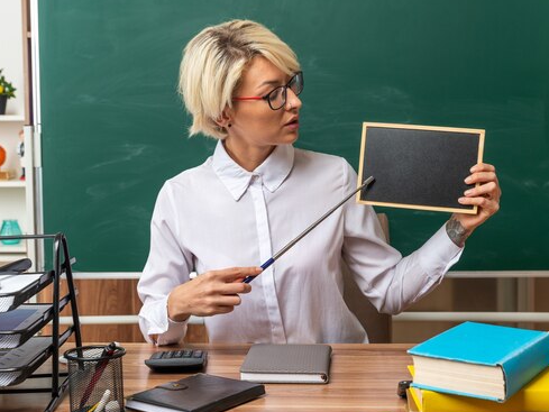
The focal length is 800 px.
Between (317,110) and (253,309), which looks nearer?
(253,309)

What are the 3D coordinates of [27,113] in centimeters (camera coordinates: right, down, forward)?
(-95, -35, 307)

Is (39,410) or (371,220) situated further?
(371,220)

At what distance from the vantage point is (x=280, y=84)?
1.87 m

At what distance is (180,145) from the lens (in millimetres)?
2462

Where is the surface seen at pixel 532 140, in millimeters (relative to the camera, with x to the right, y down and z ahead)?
(778, -196, 2396)

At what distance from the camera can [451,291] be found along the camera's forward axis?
296 centimetres

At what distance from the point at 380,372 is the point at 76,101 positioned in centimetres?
142

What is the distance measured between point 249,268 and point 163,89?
1071 millimetres

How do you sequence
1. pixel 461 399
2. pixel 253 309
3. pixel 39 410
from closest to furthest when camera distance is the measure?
1. pixel 461 399
2. pixel 39 410
3. pixel 253 309

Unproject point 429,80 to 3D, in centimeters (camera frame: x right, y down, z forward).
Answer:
(47, -38, 240)

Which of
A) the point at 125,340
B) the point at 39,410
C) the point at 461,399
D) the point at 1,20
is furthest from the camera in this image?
the point at 1,20

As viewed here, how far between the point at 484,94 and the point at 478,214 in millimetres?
859

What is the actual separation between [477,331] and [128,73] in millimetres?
1548

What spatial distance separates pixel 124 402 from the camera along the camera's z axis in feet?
4.17

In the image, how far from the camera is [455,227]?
175 cm

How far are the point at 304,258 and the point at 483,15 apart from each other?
102 cm

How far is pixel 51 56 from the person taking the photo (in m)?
2.45

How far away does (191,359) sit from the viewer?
151 centimetres

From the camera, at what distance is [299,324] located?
191 cm

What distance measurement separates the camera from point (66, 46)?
2.45 metres

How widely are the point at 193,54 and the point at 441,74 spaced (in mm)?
844

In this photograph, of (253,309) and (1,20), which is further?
(1,20)
